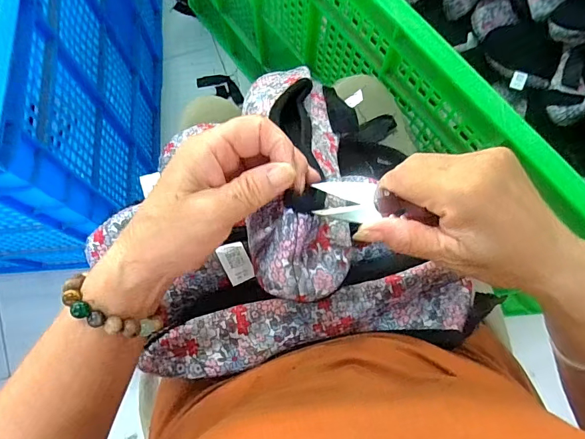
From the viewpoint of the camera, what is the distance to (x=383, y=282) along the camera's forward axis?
1.006 ft

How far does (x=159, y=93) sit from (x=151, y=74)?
4.6 centimetres

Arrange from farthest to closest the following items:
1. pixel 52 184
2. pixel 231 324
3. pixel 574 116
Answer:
pixel 574 116 > pixel 52 184 > pixel 231 324

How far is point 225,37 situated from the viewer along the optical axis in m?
1.003

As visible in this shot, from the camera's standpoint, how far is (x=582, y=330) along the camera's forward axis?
0.809ft

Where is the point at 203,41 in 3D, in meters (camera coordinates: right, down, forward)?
(-0.223, -0.448, 1.060)

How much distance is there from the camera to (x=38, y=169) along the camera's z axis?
0.482m

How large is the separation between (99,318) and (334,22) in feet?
1.562

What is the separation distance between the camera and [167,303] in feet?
1.056

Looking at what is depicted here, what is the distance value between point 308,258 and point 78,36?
0.571 m

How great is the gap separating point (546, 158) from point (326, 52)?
0.353 m

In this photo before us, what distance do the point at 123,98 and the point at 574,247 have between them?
0.752 metres

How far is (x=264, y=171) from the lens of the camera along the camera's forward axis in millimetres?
235

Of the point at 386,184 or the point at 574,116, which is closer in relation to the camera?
the point at 386,184

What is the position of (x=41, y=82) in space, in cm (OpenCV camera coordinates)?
(-29.9, -16.4, 50.2)

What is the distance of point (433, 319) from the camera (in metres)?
0.312

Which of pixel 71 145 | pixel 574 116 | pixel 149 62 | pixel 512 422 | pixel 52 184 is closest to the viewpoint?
pixel 512 422

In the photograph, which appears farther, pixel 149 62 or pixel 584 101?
pixel 149 62

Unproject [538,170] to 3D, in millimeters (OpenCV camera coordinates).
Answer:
(224, -44, 384)

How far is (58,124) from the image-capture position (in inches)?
21.01

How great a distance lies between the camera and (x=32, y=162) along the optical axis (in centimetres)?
46.7

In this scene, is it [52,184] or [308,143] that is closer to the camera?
[308,143]

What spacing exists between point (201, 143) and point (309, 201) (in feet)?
0.229
